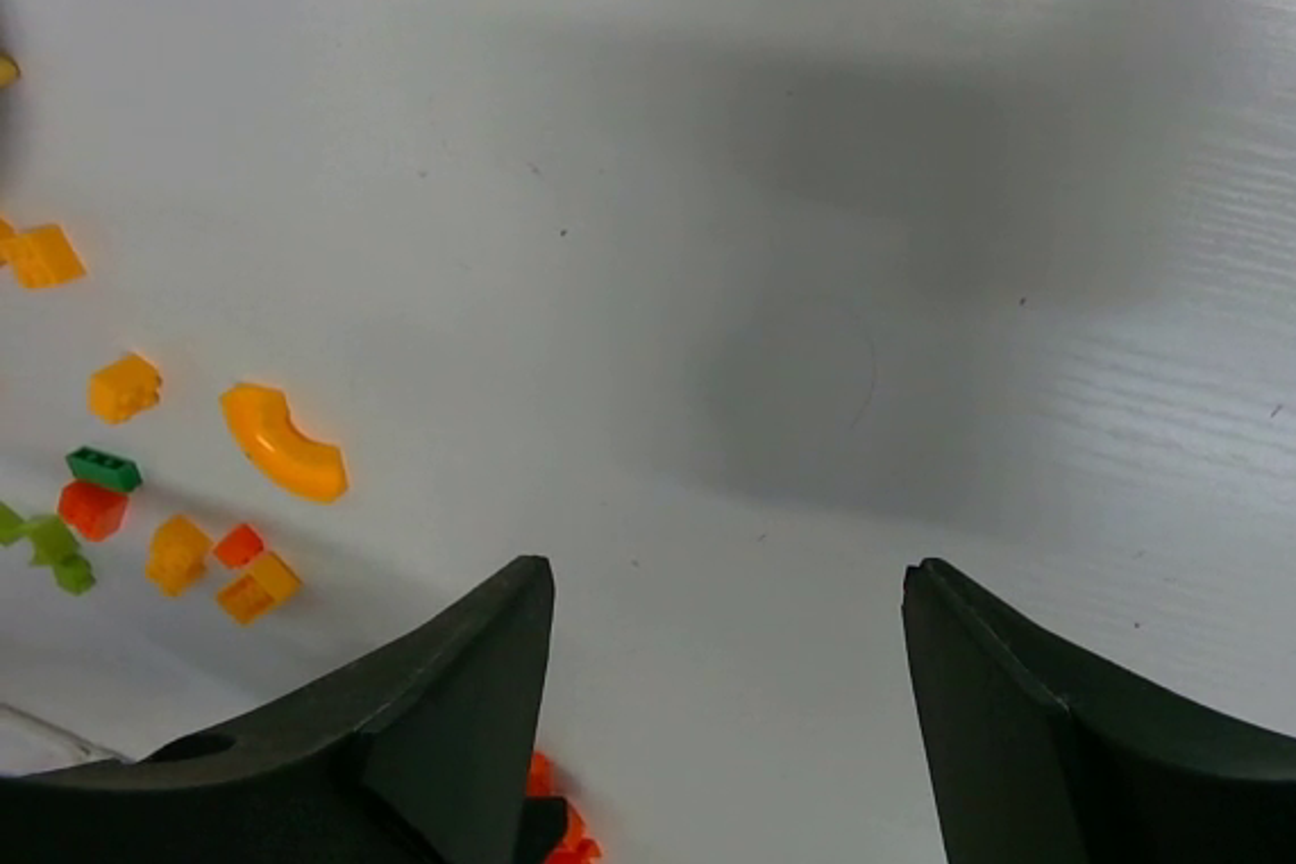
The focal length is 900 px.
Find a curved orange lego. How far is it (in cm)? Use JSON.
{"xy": [305, 466], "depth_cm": 26.8}
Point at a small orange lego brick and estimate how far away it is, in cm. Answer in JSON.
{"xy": [128, 386], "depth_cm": 27.3}
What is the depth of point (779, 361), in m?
0.201
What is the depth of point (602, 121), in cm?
18.7
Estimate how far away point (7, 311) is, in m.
0.290
